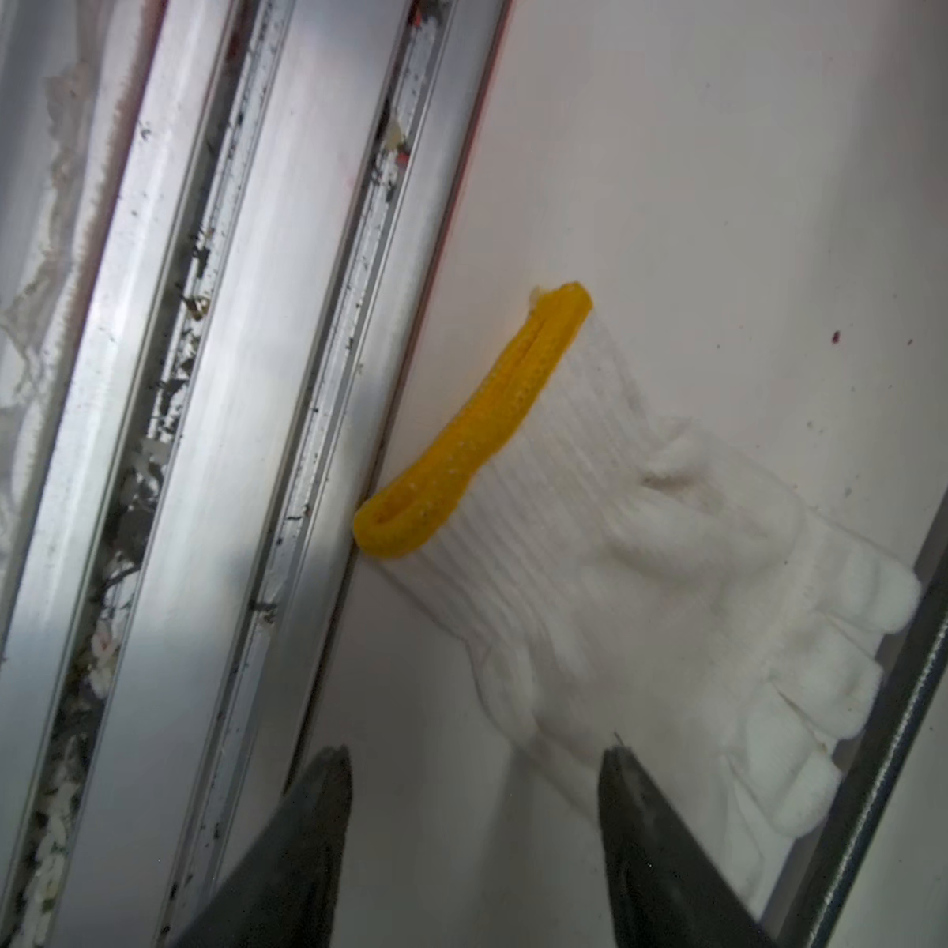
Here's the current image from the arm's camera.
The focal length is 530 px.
the loose glove located at (653, 575) left/right of gripper: Right.
the loose glove located at (653, 575) ahead of fingertips along the tool axis: 61 millimeters.
